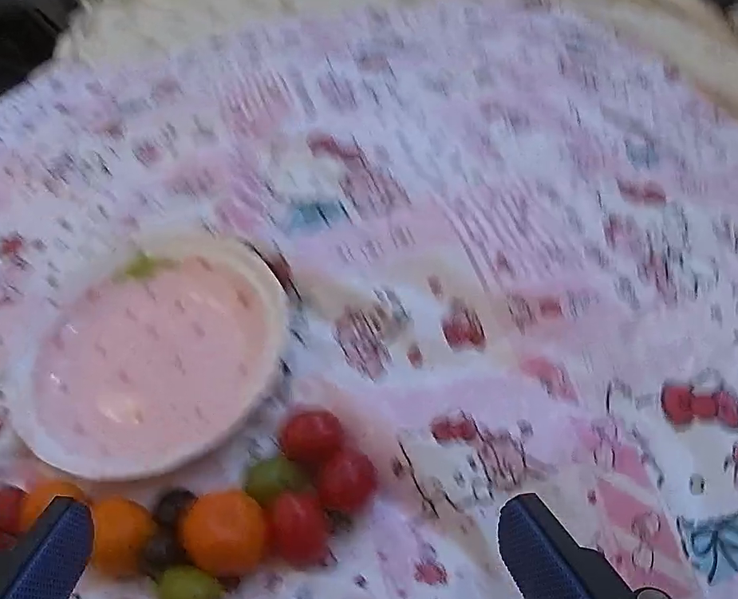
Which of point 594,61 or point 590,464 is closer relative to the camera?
point 590,464

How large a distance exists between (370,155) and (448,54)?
0.289m

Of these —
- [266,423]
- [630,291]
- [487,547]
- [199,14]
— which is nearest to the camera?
[487,547]

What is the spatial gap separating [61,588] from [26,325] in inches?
12.14

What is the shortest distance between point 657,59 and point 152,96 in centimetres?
73.0

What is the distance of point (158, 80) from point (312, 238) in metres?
0.467

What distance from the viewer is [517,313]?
0.973 ft

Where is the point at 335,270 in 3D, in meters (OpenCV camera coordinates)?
(-0.022, -0.019, 0.332)

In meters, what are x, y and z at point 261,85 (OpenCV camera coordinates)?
(-0.120, -0.261, 0.545)

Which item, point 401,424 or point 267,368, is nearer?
point 401,424

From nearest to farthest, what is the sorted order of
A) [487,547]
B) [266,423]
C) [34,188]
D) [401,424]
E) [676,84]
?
[487,547] → [401,424] → [266,423] → [34,188] → [676,84]

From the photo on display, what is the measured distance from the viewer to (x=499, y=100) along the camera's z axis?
1.631 ft

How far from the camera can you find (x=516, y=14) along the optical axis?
0.744 meters

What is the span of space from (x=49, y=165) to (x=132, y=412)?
0.374 metres

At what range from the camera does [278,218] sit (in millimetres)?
378

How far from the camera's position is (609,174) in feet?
1.300

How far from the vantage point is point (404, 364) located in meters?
0.294

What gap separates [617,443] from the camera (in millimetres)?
216

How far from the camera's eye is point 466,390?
269 mm

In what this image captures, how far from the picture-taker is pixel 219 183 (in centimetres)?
42.1

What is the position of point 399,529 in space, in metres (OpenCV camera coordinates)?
(0.017, 0.111, 0.221)

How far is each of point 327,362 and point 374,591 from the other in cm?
14.3

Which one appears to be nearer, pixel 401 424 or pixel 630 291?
pixel 401 424
